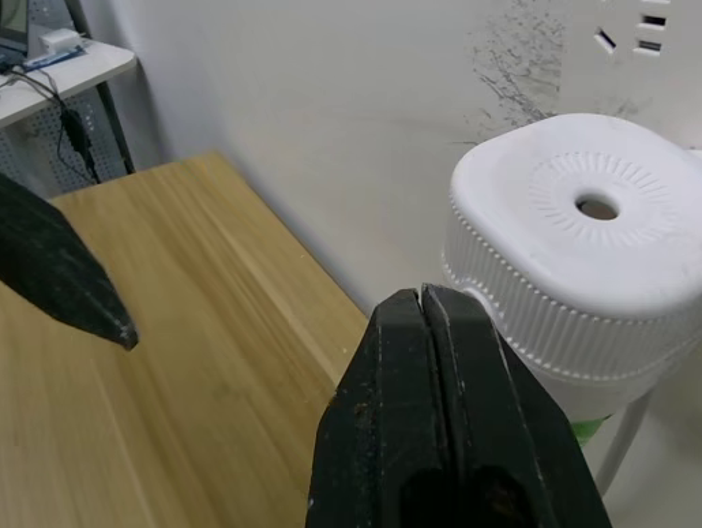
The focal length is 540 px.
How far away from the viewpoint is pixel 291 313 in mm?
458

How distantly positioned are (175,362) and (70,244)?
0.29 metres

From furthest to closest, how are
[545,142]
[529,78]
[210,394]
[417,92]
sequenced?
1. [210,394]
2. [417,92]
3. [529,78]
4. [545,142]

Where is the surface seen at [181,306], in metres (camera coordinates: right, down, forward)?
(-0.146, 0.037, 0.470)

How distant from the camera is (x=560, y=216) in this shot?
10.5 cm

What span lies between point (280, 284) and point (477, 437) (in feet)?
1.41

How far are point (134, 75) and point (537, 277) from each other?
1047mm

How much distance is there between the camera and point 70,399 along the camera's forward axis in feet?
1.33

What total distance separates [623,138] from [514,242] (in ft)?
0.15

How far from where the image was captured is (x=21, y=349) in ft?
1.45

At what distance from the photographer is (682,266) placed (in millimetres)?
94

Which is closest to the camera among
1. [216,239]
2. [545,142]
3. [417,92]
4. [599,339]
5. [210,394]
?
[599,339]

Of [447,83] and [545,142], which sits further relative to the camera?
[447,83]

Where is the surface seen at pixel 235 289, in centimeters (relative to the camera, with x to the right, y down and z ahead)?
(-10.2, 2.3, 48.1)

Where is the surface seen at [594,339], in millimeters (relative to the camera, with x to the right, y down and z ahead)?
(43, 13, 93)

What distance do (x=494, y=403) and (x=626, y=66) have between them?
0.12m

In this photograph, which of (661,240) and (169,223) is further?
(169,223)

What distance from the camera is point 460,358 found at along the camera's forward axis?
0.07m

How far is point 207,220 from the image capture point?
560mm

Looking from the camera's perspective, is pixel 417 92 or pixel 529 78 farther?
pixel 417 92

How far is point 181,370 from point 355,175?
20.0 cm

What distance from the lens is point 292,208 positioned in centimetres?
54.2

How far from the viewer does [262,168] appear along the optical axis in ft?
1.90
